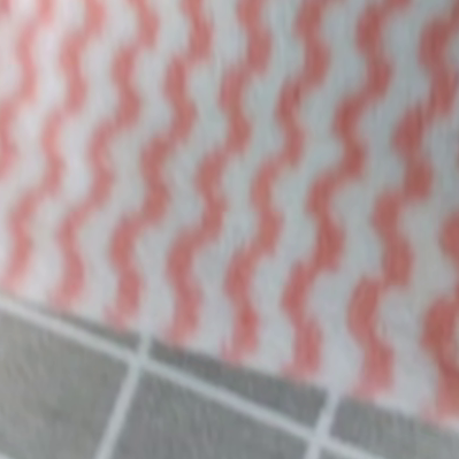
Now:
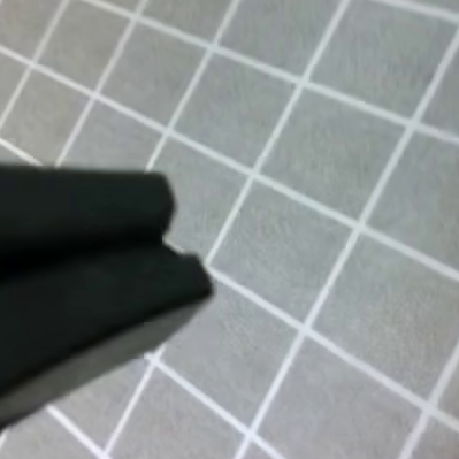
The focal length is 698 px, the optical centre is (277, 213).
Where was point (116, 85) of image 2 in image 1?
out of view
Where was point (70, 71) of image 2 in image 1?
out of view
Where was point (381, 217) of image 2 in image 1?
out of view
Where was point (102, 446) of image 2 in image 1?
out of view
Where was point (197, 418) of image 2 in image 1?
out of view
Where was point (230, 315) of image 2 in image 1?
out of view
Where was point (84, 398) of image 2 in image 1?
out of view
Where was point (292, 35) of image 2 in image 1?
out of view
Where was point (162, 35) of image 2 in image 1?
out of view
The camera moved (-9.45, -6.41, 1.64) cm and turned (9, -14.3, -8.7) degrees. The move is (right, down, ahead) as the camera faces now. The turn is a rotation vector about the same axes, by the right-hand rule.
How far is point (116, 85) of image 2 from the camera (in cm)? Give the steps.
Same point in image 1: out of view, so can't triangulate
Estimated depth ≈ 29.2 cm
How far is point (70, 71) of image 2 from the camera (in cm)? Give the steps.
Same point in image 1: out of view, so can't triangulate
Estimated depth ≈ 30.6 cm
